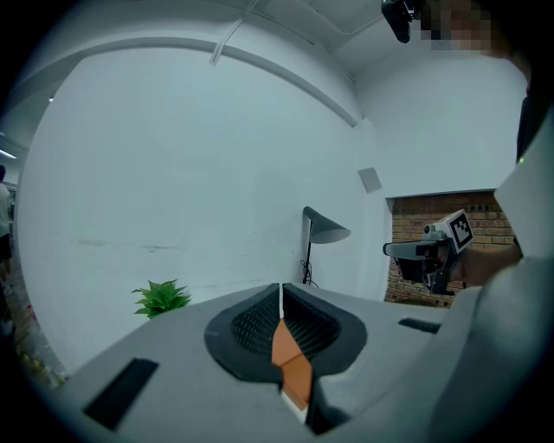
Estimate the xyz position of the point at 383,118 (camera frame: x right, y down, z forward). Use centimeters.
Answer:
(103.8, -101.1, 88.4)

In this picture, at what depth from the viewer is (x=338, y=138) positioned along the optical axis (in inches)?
34.04

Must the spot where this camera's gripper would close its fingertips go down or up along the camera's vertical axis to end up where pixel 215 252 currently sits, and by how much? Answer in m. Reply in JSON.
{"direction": "down", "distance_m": 0.067}

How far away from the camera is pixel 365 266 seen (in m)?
1.024

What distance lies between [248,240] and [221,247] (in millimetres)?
111

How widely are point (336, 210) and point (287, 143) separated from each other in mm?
513

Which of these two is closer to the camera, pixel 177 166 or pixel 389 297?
pixel 177 166

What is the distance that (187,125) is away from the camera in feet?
1.276

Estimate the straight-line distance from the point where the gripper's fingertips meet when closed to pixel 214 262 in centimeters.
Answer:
44.3

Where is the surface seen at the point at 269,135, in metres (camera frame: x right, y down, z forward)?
(-0.042, -0.419, 0.573)

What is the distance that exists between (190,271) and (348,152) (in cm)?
128.0

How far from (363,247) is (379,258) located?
172mm

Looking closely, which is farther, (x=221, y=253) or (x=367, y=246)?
(x=367, y=246)

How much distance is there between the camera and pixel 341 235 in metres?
0.433

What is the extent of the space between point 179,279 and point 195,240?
0.529 ft

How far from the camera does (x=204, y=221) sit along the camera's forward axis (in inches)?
17.43

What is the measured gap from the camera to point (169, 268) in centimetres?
37.4

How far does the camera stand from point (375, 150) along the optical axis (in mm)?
911

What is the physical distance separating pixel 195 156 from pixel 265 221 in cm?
38.7

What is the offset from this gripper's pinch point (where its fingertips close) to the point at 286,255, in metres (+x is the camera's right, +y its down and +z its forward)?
(0.030, 0.117, 0.511)

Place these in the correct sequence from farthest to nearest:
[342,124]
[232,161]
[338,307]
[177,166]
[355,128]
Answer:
1. [355,128]
2. [342,124]
3. [232,161]
4. [177,166]
5. [338,307]

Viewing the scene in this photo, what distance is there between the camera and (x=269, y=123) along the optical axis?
1.881 feet

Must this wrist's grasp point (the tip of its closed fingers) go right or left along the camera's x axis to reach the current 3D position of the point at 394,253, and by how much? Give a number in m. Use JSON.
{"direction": "right", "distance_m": 0.217}

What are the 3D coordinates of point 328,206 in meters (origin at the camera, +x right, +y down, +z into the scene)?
(0.312, -0.089, 0.778)

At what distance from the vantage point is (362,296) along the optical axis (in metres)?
1.004

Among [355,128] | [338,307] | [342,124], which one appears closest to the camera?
[338,307]

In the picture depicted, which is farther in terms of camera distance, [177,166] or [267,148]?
[267,148]
